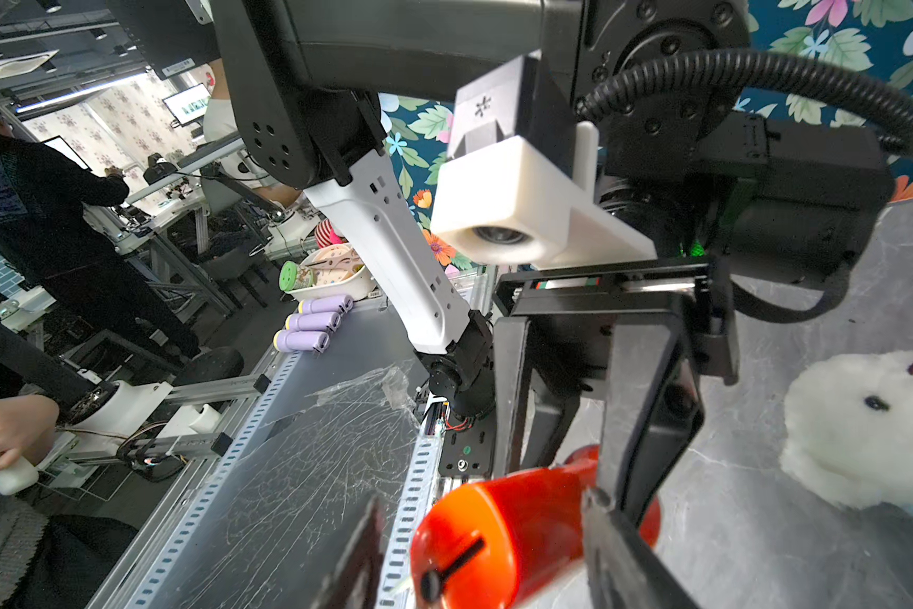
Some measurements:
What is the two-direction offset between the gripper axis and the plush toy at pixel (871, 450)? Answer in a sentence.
To line the gripper up with the plush toy at pixel (871, 450) in its own frame, it should move 28.8 centimeters to the right and 11.4 centimeters down.
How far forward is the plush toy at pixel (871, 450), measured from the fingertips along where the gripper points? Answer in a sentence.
The fingertips would come level with the plush toy at pixel (871, 450) after a forward move of 12.6 centimeters.
